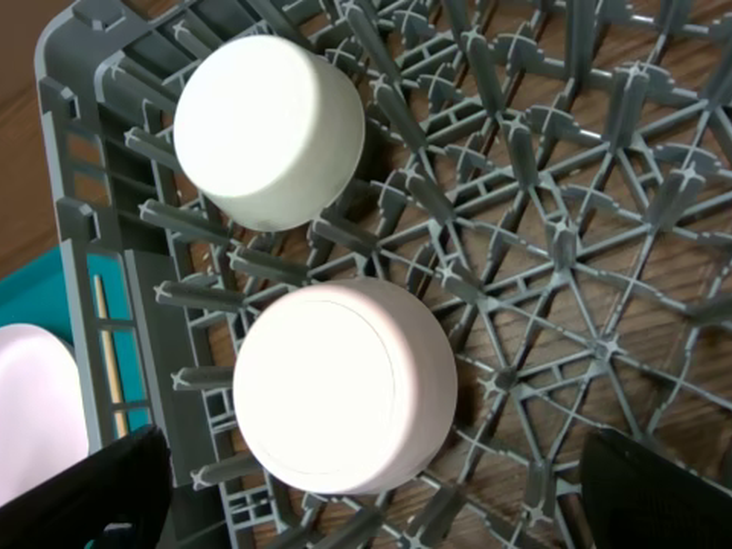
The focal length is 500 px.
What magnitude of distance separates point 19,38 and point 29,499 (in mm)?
537

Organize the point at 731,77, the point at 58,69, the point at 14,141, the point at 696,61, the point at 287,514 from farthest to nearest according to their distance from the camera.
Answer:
the point at 14,141 → the point at 58,69 → the point at 287,514 → the point at 696,61 → the point at 731,77

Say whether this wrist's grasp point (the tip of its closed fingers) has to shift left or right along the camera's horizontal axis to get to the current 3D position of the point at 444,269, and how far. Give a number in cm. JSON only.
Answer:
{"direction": "right", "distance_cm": 4.3}

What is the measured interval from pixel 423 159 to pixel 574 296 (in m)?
0.125

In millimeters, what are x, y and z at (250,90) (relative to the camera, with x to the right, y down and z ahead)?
(-64, -102, 274)

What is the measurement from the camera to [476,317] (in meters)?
0.295

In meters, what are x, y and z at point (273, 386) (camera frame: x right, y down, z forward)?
(-0.044, 0.054, 0.240)

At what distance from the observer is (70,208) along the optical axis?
1.036ft

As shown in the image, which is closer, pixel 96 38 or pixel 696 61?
pixel 696 61

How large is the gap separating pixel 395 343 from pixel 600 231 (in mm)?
139

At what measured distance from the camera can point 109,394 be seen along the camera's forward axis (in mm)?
285

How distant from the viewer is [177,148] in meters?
0.288

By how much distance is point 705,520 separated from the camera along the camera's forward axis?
6.0 centimetres

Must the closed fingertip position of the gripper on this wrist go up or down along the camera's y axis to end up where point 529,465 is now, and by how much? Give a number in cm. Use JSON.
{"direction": "down", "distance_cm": 6.8}

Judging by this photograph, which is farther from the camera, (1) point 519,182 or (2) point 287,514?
(2) point 287,514

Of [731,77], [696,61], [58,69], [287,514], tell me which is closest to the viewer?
[731,77]

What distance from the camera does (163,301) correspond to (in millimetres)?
282

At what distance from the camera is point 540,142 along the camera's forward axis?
28.8 cm

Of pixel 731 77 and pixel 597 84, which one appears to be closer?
pixel 731 77

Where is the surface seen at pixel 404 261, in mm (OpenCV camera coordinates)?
(24, -8, 306)

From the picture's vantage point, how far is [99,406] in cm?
27.6

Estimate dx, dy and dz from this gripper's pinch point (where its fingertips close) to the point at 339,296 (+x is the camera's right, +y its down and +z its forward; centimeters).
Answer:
(-1.4, -2.4, 14.1)

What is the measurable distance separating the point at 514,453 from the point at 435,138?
0.193 metres

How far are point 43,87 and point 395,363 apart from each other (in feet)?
1.011

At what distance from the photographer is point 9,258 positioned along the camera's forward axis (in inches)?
18.74

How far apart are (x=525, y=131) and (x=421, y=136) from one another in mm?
94

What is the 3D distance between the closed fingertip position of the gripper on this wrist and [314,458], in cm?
14.4
